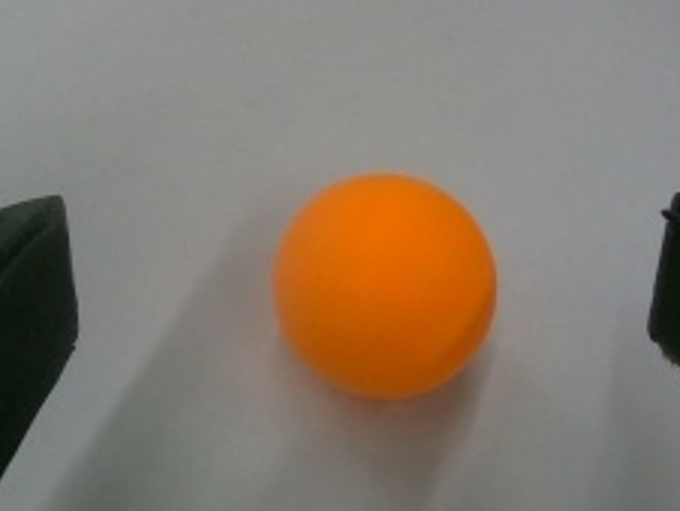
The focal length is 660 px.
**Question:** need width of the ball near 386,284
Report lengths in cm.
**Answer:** That'd be about 3.9 cm.

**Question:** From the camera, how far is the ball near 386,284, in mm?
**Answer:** About 105 mm.

